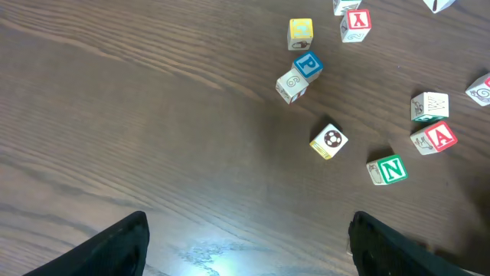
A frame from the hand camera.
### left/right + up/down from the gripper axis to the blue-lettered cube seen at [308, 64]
8.2 cm right / 1.6 cm up.

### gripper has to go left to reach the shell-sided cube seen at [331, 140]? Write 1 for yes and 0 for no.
0

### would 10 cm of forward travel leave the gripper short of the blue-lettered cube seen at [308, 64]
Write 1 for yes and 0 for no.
1

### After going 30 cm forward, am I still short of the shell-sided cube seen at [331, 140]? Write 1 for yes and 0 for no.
0

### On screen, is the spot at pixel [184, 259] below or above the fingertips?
Below.

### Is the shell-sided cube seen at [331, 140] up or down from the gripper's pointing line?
Down.

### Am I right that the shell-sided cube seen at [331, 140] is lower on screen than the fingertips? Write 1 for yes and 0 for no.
0.

